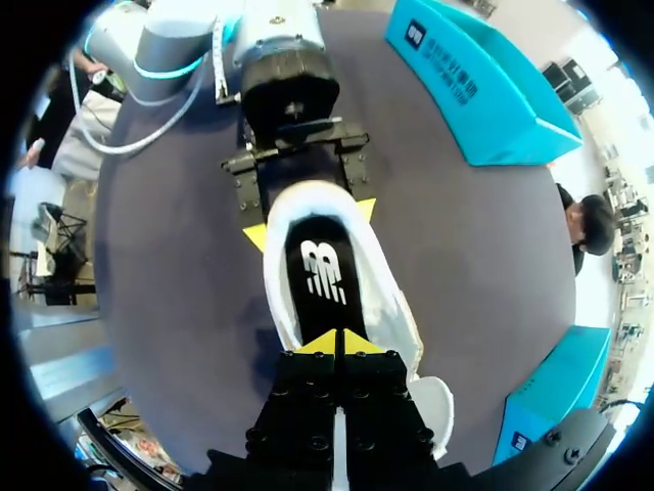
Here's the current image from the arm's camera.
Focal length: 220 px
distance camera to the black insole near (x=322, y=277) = 7.1 in
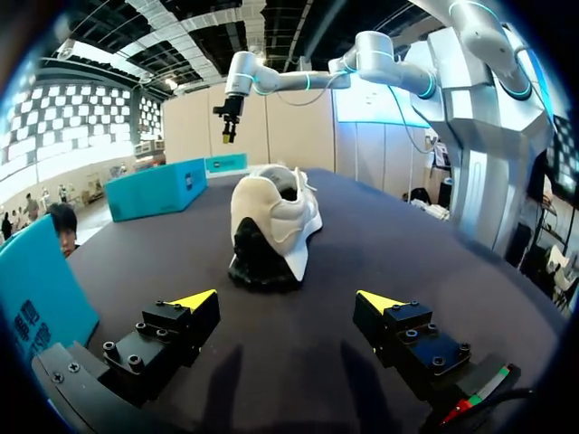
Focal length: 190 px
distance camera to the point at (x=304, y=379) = 4.2 in
